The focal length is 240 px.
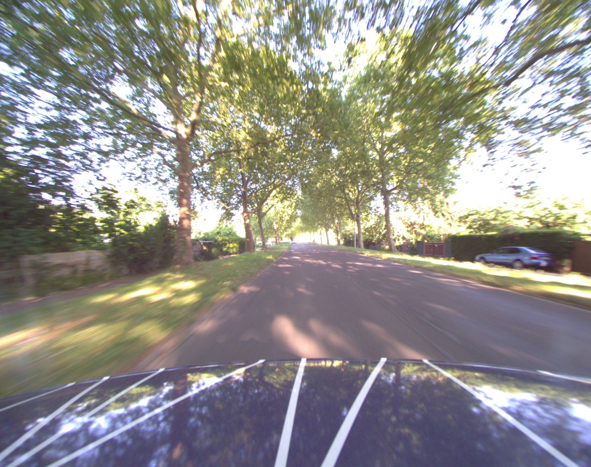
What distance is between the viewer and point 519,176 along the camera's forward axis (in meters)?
10.3

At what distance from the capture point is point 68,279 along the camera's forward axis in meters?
11.3

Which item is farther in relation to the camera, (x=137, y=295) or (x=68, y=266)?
(x=68, y=266)

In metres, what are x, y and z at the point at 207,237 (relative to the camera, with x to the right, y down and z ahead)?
(-12.76, 0.66, 35.26)

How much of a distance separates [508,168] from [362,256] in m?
11.8

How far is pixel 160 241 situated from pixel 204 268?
7.82 m

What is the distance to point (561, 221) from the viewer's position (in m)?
16.8

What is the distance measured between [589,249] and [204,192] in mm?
30551

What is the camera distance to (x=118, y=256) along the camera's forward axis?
14.2m

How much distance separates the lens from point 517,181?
10.0 meters

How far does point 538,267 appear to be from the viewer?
12.5 metres

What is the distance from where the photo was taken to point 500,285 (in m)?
6.92

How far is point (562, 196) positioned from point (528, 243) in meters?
5.76

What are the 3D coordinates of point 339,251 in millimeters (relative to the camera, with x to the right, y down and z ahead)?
(5543, 2230, 29296)

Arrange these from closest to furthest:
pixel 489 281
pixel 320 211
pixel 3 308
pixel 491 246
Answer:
pixel 489 281, pixel 3 308, pixel 491 246, pixel 320 211

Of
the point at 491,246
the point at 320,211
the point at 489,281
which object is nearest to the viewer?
the point at 489,281

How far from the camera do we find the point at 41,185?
13012 millimetres

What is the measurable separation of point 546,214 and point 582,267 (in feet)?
24.7

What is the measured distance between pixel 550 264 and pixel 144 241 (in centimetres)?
2335

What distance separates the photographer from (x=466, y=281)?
25.9ft

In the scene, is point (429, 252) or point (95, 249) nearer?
point (95, 249)

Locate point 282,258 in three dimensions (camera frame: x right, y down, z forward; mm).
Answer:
(-1027, 2149, 19843)

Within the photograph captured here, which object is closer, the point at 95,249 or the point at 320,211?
the point at 95,249
